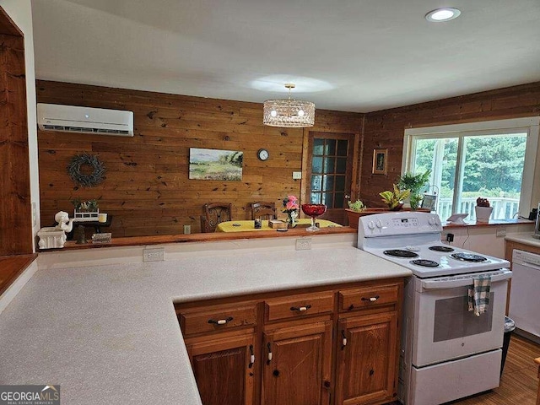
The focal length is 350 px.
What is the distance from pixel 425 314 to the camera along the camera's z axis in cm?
205

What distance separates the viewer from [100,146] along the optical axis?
15.1ft

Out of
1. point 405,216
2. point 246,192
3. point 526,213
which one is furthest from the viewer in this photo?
point 246,192

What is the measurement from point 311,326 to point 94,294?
3.65ft

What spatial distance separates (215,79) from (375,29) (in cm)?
206

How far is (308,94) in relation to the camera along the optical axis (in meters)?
4.52

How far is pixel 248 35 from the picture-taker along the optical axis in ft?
7.92

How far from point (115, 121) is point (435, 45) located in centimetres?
365

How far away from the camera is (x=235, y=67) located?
10.7ft

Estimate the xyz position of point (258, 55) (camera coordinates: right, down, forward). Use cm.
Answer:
(-9, -121, 287)

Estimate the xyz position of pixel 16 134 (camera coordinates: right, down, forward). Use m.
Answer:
(-1.21, -0.32, 1.67)

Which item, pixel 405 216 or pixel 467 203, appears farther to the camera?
pixel 467 203

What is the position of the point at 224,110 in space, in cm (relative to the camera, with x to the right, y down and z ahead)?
(-68, -135, 516)

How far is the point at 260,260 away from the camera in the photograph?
2.24 m

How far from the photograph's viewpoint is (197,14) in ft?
6.96

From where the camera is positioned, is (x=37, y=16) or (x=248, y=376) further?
(x=37, y=16)

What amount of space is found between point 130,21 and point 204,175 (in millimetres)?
2967

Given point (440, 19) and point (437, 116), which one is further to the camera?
point (437, 116)

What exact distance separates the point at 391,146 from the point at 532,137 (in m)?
2.06

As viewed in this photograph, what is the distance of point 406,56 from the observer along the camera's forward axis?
278 centimetres

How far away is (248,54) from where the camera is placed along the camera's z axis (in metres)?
2.86

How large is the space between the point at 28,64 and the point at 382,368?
8.37 feet

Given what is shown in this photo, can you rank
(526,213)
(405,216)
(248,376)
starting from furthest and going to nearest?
(526,213) > (405,216) > (248,376)
